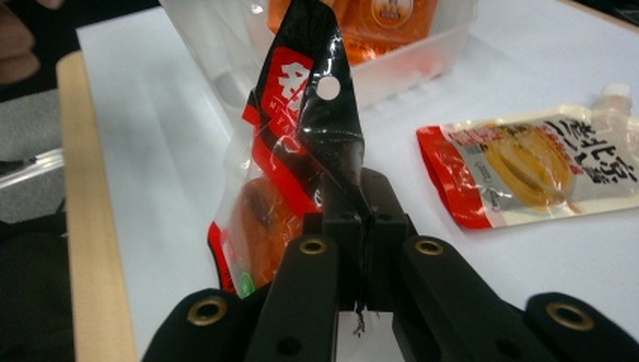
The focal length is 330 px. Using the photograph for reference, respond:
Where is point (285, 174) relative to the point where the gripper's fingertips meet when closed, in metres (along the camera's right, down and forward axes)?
(-0.021, -0.009, 0.007)

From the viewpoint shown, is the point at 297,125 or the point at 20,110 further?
the point at 20,110

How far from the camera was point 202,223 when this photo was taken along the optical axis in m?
0.225

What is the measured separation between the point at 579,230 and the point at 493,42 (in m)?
0.215

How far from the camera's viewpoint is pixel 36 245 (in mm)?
275

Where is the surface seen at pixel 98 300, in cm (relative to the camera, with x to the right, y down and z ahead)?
(-14.4, 7.9, 21.3)

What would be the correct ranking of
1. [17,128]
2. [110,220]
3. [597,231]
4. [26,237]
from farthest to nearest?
1. [17,128]
2. [26,237]
3. [110,220]
4. [597,231]

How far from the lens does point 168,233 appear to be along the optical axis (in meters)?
0.223

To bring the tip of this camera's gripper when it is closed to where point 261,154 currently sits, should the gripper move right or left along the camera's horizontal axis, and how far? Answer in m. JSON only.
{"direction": "left", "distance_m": 0.032}

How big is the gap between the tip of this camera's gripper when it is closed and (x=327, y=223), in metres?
0.034

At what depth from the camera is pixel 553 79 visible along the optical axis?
29.2 cm

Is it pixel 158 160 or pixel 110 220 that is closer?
pixel 110 220

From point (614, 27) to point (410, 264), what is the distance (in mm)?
424

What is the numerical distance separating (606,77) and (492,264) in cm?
22.8

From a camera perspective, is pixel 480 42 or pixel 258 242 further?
pixel 480 42

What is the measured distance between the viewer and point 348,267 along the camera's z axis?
0.081 meters

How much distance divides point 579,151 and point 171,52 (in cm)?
39.2

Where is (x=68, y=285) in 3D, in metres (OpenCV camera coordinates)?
(-0.190, 0.080, 0.246)

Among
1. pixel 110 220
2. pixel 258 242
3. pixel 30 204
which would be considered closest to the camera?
pixel 258 242

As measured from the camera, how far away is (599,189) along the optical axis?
20.7 cm

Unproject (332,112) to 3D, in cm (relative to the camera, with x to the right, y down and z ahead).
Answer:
(0.5, -2.3, 11.0)

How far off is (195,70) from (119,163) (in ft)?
0.424

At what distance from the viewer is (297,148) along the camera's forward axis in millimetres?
114

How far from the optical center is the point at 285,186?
12.0cm

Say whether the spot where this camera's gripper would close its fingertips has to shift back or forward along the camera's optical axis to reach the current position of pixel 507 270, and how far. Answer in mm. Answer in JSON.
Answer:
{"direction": "forward", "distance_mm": 79}

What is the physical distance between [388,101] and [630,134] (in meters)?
0.172

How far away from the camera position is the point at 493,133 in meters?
0.235
